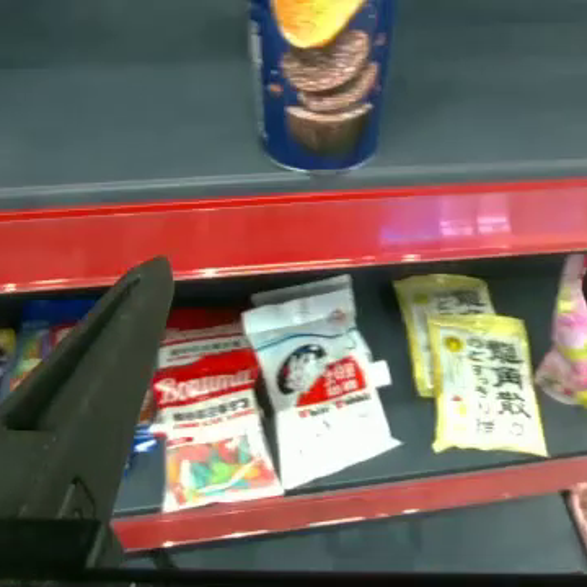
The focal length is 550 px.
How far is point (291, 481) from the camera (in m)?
0.60
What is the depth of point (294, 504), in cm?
59.7
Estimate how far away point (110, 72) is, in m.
0.36
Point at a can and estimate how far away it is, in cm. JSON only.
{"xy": [320, 39], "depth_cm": 22.9}
